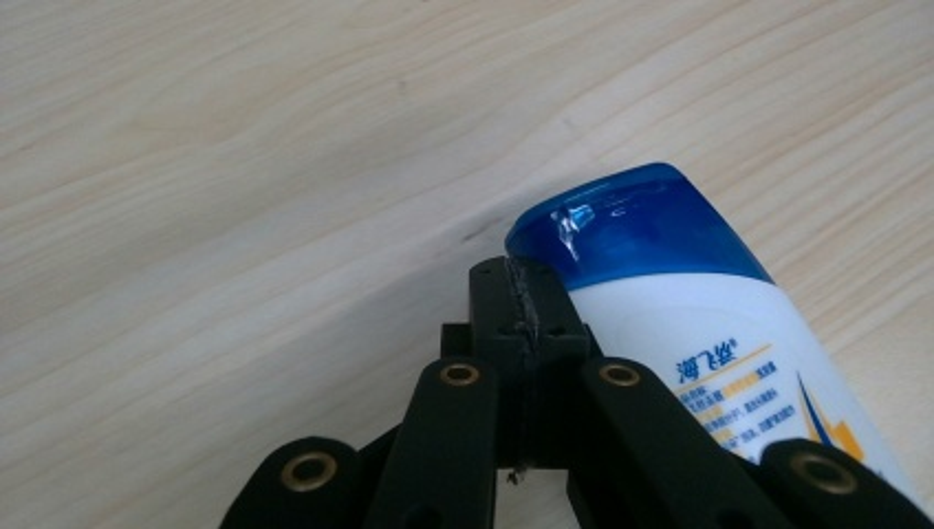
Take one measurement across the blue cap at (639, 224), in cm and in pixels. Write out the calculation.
True size ≈ 4.4 cm
Opposite edges: (511, 229), (722, 222)
Apparent size = √((722 - 511)² + (229 - 222)²) = 211 px
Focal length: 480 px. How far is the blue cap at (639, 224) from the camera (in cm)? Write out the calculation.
Depth = focal length · true size / apparent size = 480 · 4.4 / 211 = 10.0 cm
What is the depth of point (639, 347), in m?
0.089
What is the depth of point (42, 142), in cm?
13.1
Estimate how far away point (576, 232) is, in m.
0.097
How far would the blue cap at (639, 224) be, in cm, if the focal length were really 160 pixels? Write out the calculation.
Depth = focal length · true size / apparent size = 160 · 4.4 / 211 = 3.3 cm
